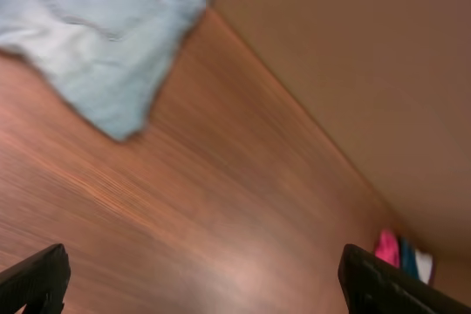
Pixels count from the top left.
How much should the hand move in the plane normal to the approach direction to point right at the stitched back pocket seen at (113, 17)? 11.8 centimetres left, 7.5 centimetres up.
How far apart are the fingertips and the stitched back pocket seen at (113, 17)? About 35.9 centimetres.
